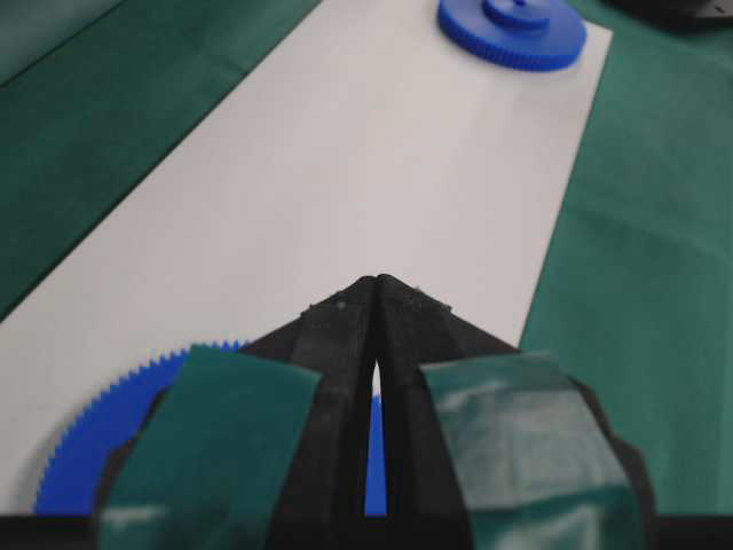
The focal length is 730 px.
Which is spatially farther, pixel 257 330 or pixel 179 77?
pixel 179 77

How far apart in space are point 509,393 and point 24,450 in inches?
10.28

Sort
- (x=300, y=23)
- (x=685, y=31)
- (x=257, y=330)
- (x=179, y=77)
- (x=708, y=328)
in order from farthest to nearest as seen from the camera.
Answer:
1. (x=685, y=31)
2. (x=300, y=23)
3. (x=179, y=77)
4. (x=708, y=328)
5. (x=257, y=330)

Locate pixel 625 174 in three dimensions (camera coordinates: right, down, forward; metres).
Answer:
(0.186, -0.065, 0.500)

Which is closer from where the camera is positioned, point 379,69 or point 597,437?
point 597,437

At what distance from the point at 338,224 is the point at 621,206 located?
19.3 centimetres

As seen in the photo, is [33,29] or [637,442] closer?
[637,442]

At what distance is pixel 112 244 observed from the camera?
37.2 cm

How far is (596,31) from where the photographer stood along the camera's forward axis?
63.1cm

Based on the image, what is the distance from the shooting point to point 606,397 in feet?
1.211

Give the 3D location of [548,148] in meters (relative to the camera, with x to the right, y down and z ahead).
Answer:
(0.133, -0.084, 0.502)

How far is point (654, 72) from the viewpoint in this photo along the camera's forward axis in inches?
23.77

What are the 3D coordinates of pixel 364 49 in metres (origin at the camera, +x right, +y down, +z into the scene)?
(0.007, -0.164, 0.542)

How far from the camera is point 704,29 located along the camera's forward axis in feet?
2.226

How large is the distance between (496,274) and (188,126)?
0.678 feet

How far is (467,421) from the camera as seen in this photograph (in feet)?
0.258

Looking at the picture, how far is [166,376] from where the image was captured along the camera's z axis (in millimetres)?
313

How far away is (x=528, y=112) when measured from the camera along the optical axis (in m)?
0.527

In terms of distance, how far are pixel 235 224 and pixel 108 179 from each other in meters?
0.076

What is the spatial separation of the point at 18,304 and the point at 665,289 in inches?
13.91

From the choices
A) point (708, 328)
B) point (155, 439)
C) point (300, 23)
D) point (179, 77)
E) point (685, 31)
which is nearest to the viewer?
point (155, 439)

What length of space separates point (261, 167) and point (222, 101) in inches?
2.61

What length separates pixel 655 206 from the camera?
0.482 m
